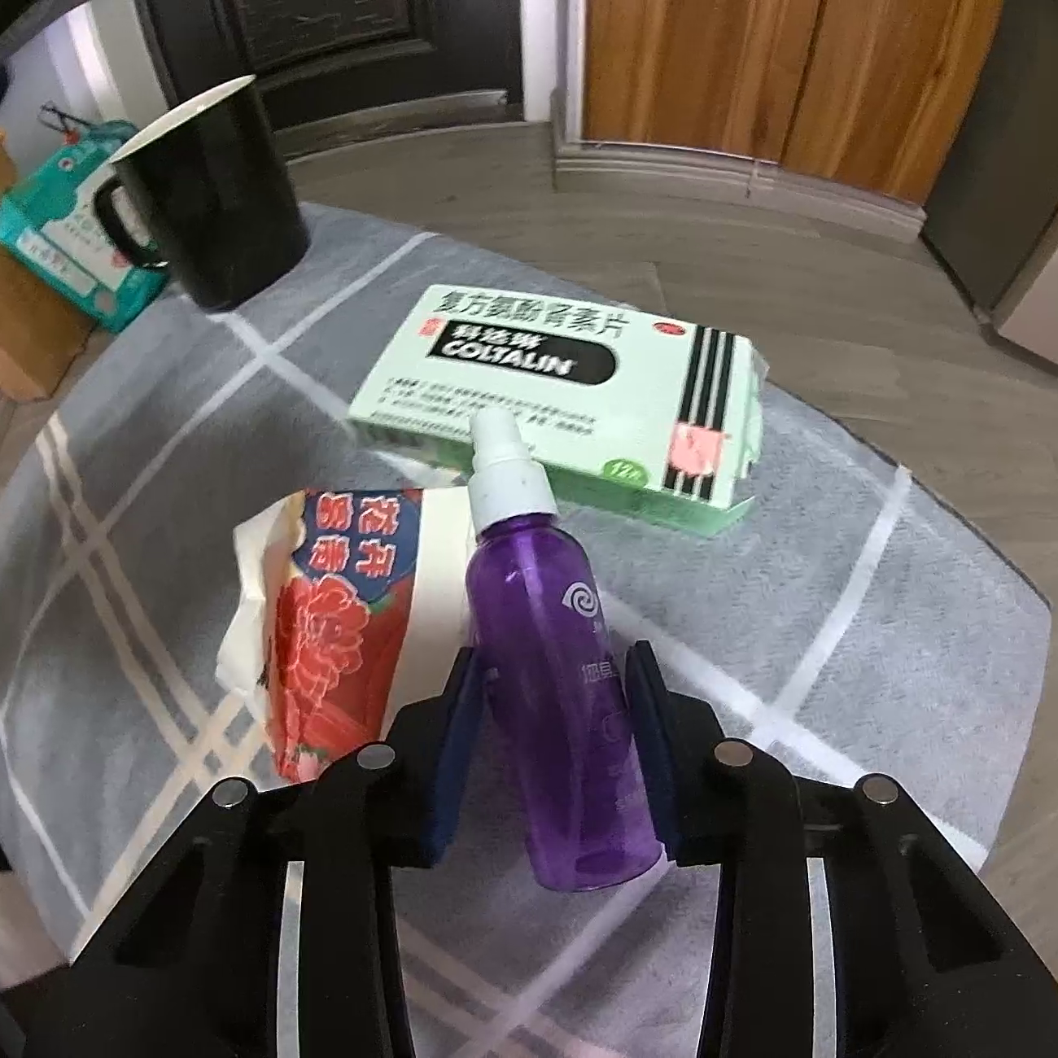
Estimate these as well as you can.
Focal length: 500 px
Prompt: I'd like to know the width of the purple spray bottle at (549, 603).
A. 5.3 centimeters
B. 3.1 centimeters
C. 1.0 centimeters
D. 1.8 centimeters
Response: B.

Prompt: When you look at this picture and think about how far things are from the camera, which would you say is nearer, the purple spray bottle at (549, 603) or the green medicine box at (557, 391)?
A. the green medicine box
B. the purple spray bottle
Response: B.

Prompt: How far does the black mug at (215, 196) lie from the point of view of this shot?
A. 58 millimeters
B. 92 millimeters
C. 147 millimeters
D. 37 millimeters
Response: C.

